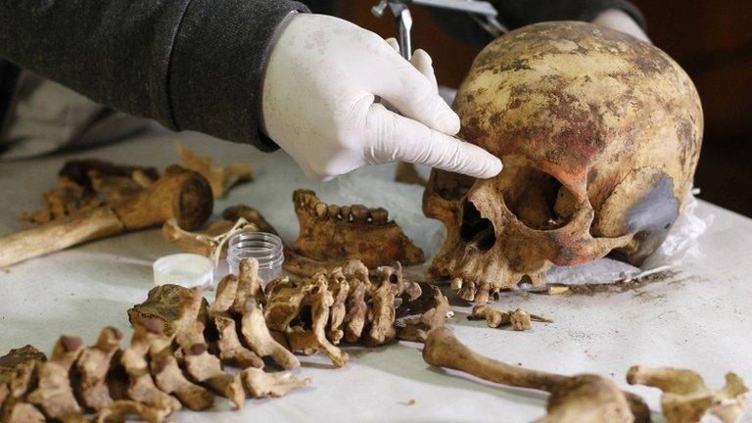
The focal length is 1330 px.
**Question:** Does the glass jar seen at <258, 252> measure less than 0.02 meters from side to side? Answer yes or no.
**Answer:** No.

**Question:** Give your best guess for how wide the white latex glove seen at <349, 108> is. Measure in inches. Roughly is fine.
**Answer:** 4 inches.

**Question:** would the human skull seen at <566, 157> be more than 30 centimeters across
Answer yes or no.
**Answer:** No.

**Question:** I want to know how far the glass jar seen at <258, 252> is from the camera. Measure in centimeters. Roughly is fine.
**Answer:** 92 centimeters.

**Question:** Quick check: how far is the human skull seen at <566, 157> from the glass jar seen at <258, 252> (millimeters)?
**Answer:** 226 millimeters.

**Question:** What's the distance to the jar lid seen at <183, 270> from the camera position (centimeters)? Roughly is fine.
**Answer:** 90 centimeters.

